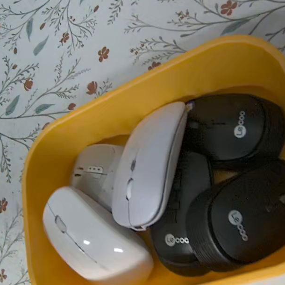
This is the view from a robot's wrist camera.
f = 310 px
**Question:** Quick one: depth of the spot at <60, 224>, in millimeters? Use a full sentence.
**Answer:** The distance from the camera to the spot at <60, 224> is 275 mm.

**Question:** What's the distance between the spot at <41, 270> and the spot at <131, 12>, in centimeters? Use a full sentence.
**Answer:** The straight-line distance between the spot at <41, 270> and the spot at <131, 12> is 28.4 cm.

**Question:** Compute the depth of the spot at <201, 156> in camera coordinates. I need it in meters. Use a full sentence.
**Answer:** Measured from the camera, the spot at <201, 156> is 0.256 m away.

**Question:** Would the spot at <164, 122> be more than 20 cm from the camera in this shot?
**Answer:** yes

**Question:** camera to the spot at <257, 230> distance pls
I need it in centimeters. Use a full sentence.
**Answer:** Seen from the camera, the spot at <257, 230> lies at a depth of 20.7 cm.

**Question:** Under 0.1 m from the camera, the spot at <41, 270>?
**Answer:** no

